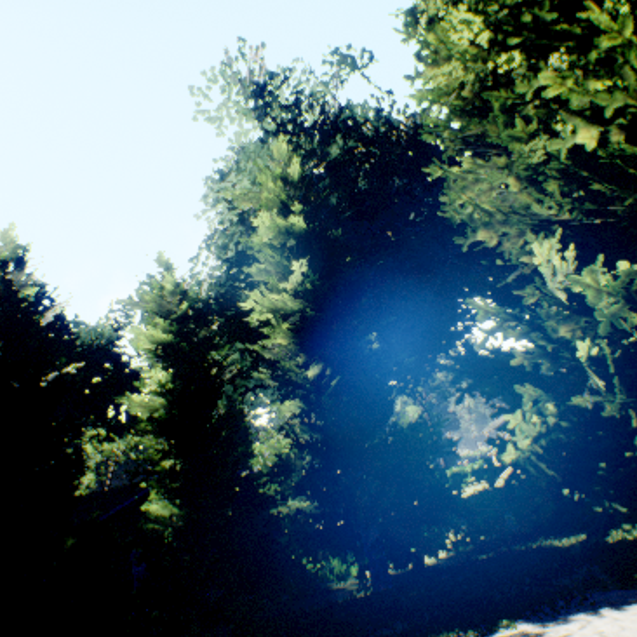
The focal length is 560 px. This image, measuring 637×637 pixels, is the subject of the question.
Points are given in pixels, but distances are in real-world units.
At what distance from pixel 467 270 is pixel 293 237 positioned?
18.2 m

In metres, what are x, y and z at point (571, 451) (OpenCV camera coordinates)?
(6.71, 3.50, 14.93)

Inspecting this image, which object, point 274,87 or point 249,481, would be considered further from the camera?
point 274,87

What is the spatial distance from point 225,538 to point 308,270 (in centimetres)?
907

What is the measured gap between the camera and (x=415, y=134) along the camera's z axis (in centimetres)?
3338

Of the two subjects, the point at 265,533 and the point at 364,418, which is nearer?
the point at 265,533

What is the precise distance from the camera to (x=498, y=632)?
1203cm

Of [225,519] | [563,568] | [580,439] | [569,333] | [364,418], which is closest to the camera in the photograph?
[569,333]

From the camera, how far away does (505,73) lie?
1563cm

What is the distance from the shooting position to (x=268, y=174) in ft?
68.1

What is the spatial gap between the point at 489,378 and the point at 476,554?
797cm

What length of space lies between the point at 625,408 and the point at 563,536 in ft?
25.9

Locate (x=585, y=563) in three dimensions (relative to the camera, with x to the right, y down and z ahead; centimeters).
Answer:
(749, 682, 1590)

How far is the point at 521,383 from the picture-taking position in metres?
16.5

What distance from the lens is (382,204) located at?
1252 inches

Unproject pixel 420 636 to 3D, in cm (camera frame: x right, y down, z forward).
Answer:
(233, 725, 1302)

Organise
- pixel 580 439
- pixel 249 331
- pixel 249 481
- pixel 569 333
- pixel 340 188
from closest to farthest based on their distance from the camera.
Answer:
1. pixel 569 333
2. pixel 580 439
3. pixel 249 481
4. pixel 249 331
5. pixel 340 188

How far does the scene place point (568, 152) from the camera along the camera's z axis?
53.7ft

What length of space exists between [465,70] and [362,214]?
50.2ft

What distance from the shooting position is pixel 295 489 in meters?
19.0

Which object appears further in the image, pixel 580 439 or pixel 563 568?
pixel 563 568

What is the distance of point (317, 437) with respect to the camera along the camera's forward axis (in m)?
17.8

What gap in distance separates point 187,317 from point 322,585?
11.5m
